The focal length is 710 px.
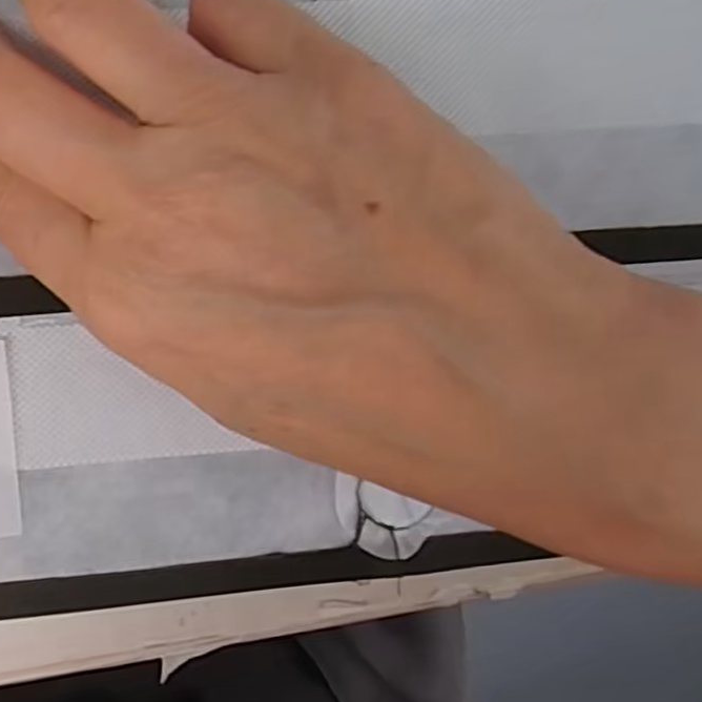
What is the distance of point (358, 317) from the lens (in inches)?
4.88

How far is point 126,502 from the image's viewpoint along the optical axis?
0.592 feet

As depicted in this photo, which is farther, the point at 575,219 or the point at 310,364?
the point at 575,219

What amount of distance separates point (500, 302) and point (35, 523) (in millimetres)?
128

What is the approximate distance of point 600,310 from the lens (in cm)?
13.0

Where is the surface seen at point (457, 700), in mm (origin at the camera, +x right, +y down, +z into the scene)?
(62, 211, 458)

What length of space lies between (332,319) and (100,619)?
11.4cm

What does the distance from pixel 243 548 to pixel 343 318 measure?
90mm

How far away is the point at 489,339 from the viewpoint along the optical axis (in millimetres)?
125

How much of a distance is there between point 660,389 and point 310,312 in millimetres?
60

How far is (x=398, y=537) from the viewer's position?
0.638ft

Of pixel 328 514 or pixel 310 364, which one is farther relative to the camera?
pixel 328 514

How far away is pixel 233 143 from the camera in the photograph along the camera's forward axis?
4.69 inches

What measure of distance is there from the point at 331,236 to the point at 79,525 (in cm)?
10.9

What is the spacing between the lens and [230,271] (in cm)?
12.1

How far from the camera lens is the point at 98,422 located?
0.579 feet

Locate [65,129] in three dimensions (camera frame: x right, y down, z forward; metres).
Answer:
(-0.051, -0.040, 0.120)

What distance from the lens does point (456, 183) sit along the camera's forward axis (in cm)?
12.8

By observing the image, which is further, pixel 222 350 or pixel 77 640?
pixel 77 640

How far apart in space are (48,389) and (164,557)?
0.05 m

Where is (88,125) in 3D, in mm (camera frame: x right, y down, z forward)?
(-47, -41, 120)
